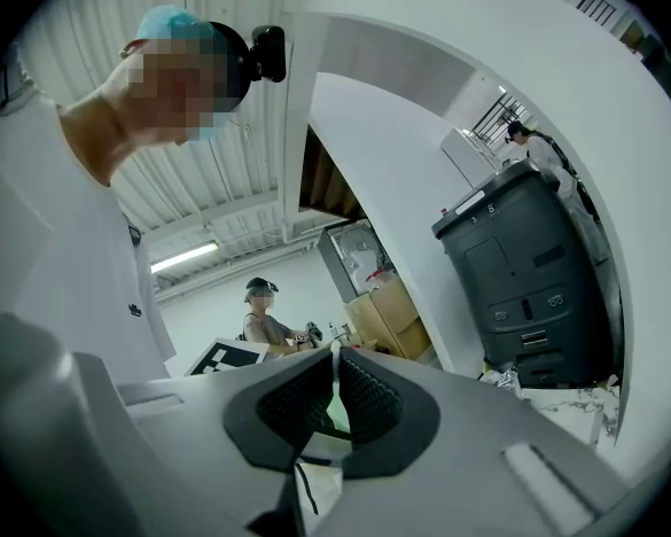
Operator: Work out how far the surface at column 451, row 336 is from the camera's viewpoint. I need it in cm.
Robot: ~79 cm
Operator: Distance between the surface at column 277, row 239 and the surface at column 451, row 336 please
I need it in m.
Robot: ~3.21 m
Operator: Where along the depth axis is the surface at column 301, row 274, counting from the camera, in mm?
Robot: ~3490 mm
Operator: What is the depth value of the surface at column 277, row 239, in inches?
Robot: ~130 in
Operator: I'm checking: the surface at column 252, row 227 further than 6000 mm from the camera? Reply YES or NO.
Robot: NO
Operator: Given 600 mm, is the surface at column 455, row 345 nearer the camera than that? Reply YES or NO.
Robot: NO
